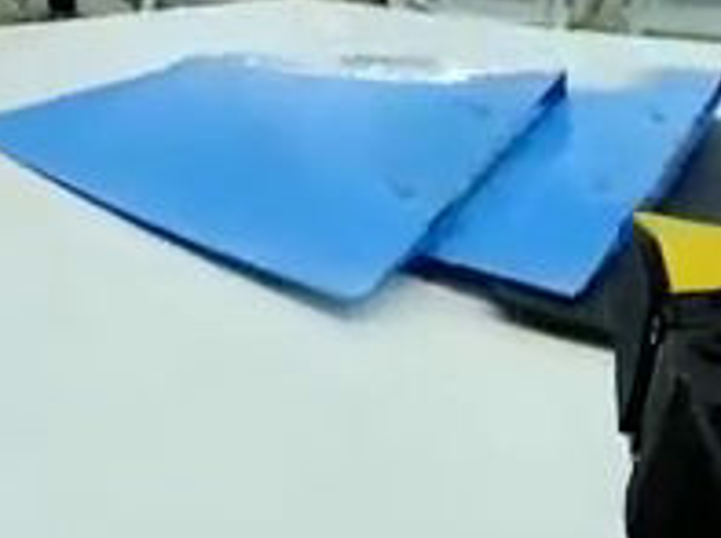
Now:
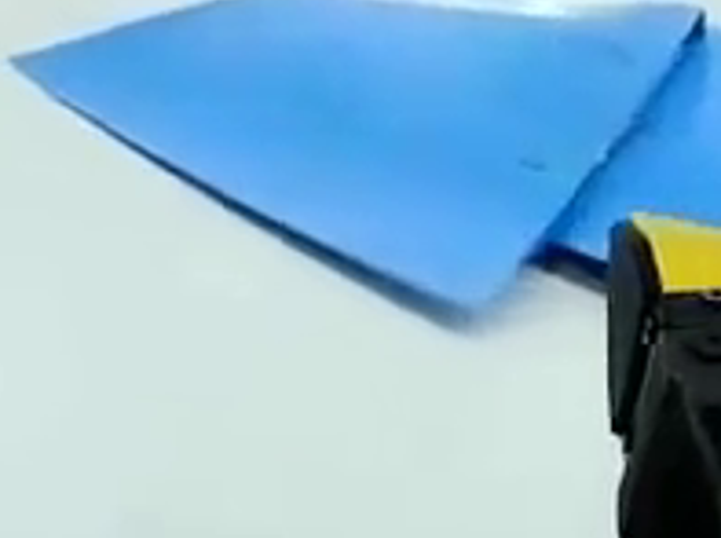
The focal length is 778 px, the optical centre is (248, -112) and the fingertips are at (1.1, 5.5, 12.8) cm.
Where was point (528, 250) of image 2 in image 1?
[403, 262]
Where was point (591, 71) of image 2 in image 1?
[457, 124]
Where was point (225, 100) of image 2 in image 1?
[164, 157]
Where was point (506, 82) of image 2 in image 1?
[389, 135]
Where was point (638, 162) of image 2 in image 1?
[498, 192]
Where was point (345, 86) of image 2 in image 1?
[260, 141]
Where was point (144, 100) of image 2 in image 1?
[88, 157]
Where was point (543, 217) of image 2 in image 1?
[413, 234]
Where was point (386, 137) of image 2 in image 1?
[289, 179]
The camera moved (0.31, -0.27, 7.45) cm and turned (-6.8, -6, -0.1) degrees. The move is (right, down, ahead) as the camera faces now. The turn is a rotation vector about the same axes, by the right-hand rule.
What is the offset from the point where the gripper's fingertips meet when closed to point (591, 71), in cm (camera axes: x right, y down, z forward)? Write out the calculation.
Match in image 1: (457, 124)
Lens distortion: too large to triangulate
Estimated depth ≈ 33.2 cm
Right of the camera ≈ 16.0 cm
Down from the camera ≈ 8.6 cm
From the fingertips = (right, down, depth) − fingertips = (16.0, 8.6, 33.2) − (1.1, 5.5, 12.8) = (14.9, 3.1, 20.4) cm
Between the fingers? no
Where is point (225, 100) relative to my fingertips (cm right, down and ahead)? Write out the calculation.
Match in image 1: (164, 157)
Lens distortion: too large to triangulate
Estimated depth ≈ 37.3 cm
Right of the camera ≈ -1.2 cm
Down from the camera ≈ 10.5 cm
From the fingertips = (right, down, depth) − fingertips = (-1.2, 10.5, 37.3) − (1.1, 5.5, 12.8) = (-2.3, 5.0, 24.5) cm
Between the fingers? no
